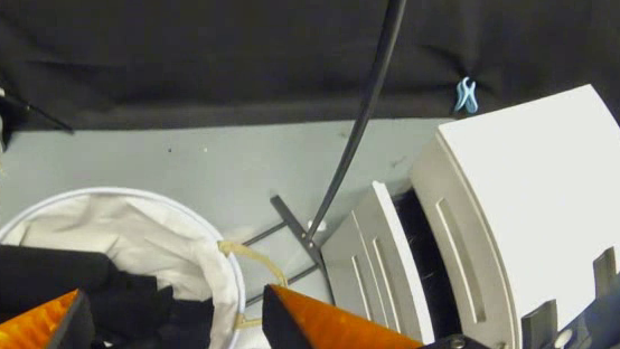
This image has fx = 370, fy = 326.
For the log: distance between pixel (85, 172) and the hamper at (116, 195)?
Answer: 59.2 centimeters
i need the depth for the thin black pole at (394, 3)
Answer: 33.9 centimeters
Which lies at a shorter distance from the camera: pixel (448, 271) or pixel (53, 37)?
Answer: pixel (448, 271)
